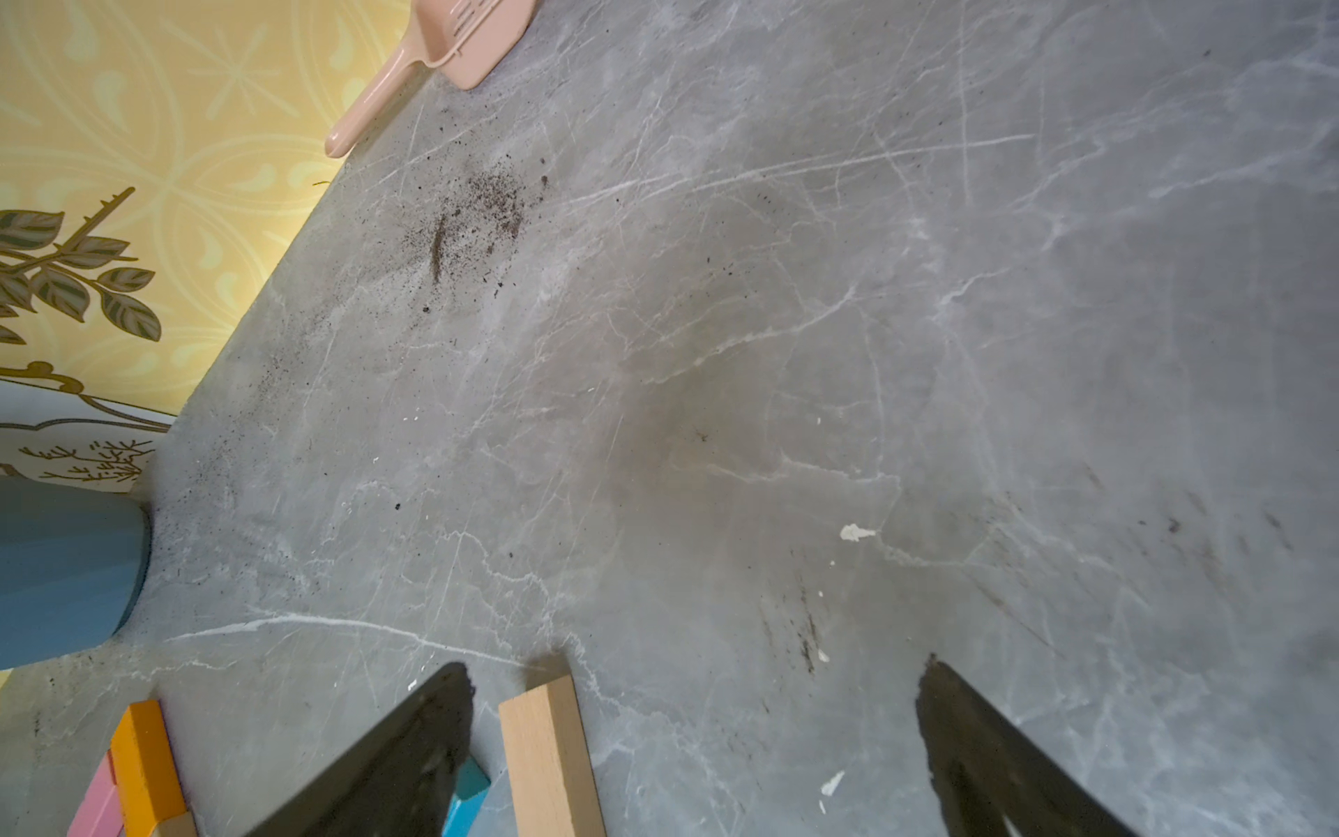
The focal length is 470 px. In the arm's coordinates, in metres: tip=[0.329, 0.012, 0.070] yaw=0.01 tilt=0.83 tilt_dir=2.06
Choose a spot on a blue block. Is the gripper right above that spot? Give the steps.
Blue block: pixel (476, 782)
Spot straight below the gripper: (780, 640)
Gap right in the picture ≈ -0.126 m
Gap up in the picture ≈ -0.060 m
Picture right, in the arm's axes = (cos(yaw), sin(yaw)) = (cos(0.01), sin(0.01)) = (1.000, 0.010)
Picture up, in the arm's axes = (-sin(yaw), cos(yaw)) = (-0.010, 1.000)
Move = gap right × picture right + gap up × picture up = -0.126 × (1.000, 0.010) + (-0.060) × (-0.010, 1.000) = (-0.125, -0.061) m
Goal = tip + move = (0.329, 0.012) + (-0.125, -0.061) = (0.204, -0.049) m
Length of the move = √((-0.125)² + (-0.061)²) = 0.139 m
Lined up (within 0.02 m)? 0.139 ≥ 0.02, so no
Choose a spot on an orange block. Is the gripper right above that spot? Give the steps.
Orange block: pixel (141, 754)
Spot straight below the gripper: (780, 640)
Gap right in the picture ≈ -0.395 m
Gap up in the picture ≈ -0.089 m
Picture right, in the arm's axes = (cos(yaw), sin(yaw)) = (cos(0.01), sin(0.01)) = (1.000, 0.010)
Picture up, in the arm's axes = (-sin(yaw), cos(yaw)) = (-0.010, 1.000)
Move = gap right × picture right + gap up × picture up = -0.395 × (1.000, 0.010) + (-0.089) × (-0.010, 1.000) = (-0.394, -0.093) m
Goal = tip + move = (0.329, 0.012) + (-0.394, -0.093) = (-0.065, -0.081) m
Length of the move = √((-0.394)² + (-0.093)²) = 0.405 m
Lined up (within 0.02 m)? 0.405 ≥ 0.02, so no
